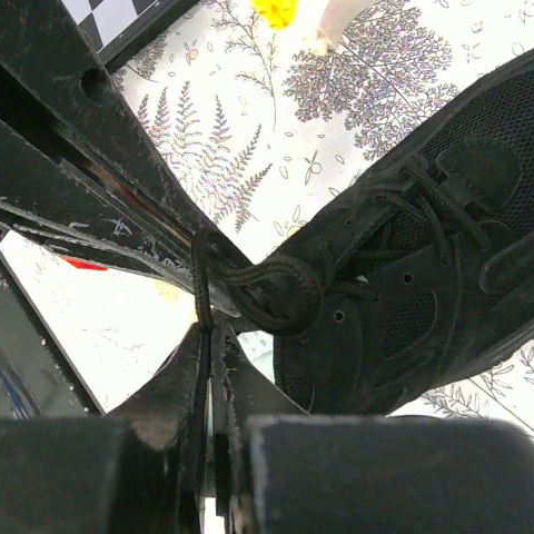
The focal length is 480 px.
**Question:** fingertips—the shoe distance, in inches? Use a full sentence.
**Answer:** Measured from the fingertips, the shoe is 3.9 inches away.

